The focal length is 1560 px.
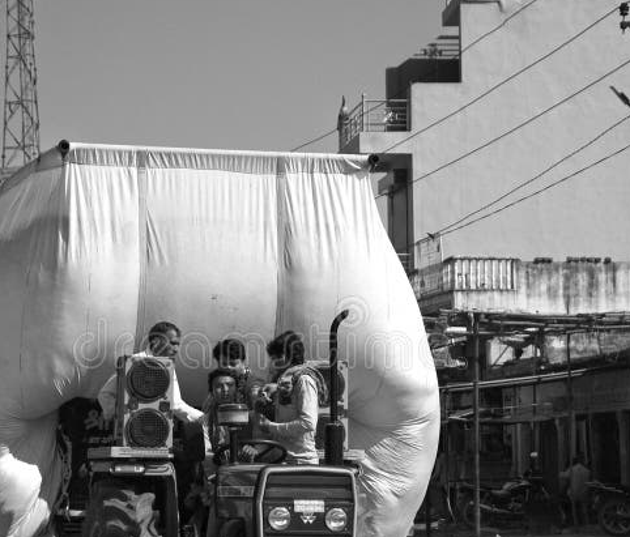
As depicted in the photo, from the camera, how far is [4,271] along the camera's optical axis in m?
12.0

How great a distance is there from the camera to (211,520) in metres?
10.6

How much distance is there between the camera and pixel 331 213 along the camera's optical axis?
41.2 feet

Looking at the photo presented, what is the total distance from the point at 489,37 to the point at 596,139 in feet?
15.7

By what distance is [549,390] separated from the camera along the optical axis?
34.2m

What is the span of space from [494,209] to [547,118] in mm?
3465

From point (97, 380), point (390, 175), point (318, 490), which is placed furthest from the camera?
point (390, 175)

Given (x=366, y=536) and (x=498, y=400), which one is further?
(x=498, y=400)

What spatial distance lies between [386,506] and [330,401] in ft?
5.42

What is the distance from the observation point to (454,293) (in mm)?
40501

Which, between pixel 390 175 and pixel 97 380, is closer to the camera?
pixel 97 380

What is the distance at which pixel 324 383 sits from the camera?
37.7 feet

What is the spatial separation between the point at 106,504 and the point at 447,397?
23894 mm

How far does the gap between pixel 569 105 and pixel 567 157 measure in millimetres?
1712

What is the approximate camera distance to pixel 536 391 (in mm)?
34258

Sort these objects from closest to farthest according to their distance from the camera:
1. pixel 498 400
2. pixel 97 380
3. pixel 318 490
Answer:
pixel 318 490
pixel 97 380
pixel 498 400

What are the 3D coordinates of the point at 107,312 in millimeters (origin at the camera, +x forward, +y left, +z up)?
(11831, 1575, -337)

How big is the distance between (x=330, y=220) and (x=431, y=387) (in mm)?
1560

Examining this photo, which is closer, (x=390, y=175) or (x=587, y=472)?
(x=587, y=472)

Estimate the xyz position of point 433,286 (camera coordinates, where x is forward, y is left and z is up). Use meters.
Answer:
(42.69, -3.22, -0.50)

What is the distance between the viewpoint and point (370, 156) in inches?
507

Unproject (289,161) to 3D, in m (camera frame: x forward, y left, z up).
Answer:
(12.64, 0.21, 0.86)

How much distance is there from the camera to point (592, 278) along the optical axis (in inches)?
1673
